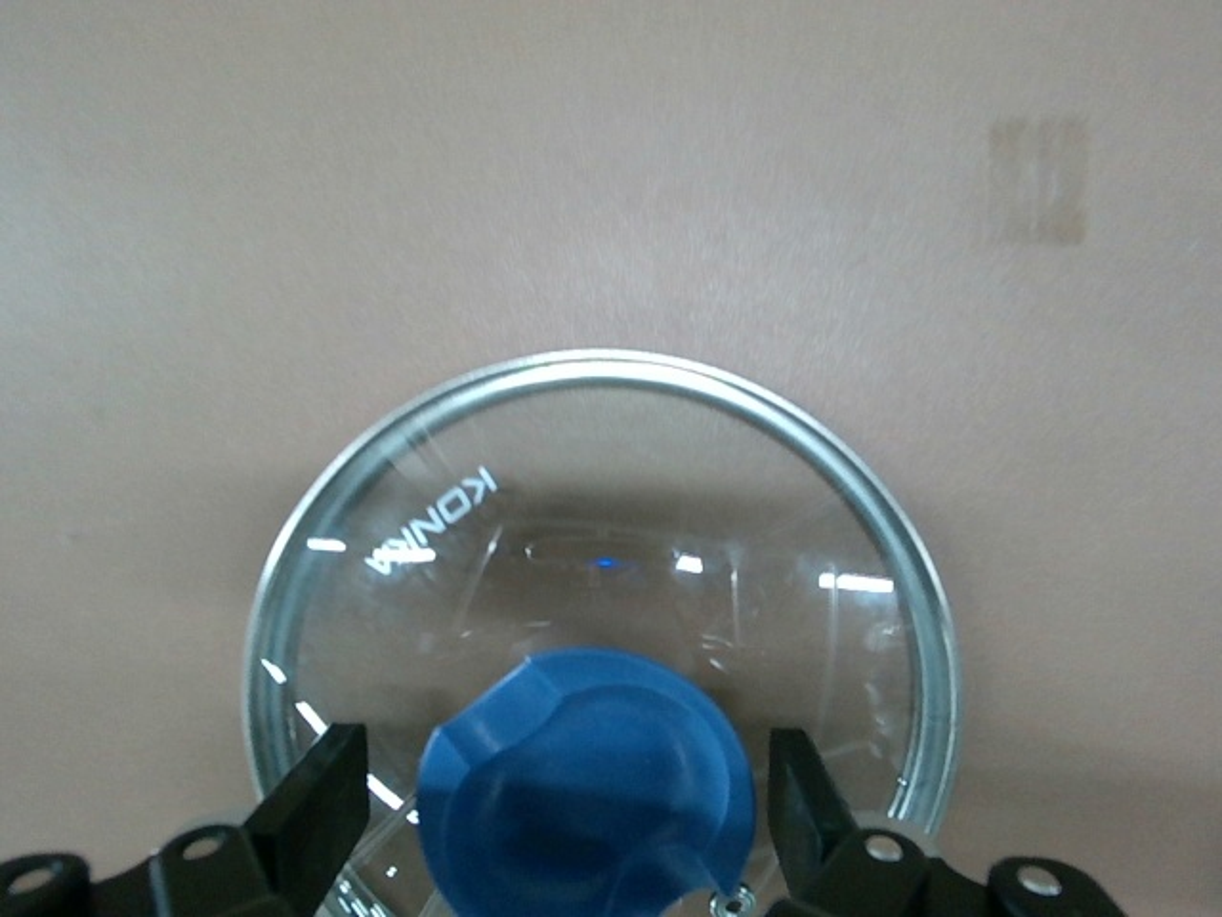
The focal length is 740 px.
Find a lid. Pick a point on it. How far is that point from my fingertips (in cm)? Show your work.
Where the fingertips would meet: at (570, 746), depth ≈ 16.4 cm
Lid: at (642, 505), depth ≈ 17.9 cm
Forward = object depth - fingertip depth = 17.9 - 16.4 = 1.5 cm
Right of the fingertips ≈ 1.6 cm
Down from the fingertips ≈ -5.3 cm
Straight-line distance = √(forward² + right² + down²) = √(1.5² + 1.6² + (-5.3)²) = 5.7 cm
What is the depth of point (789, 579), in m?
0.18
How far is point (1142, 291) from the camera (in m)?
0.17
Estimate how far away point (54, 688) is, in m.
0.19
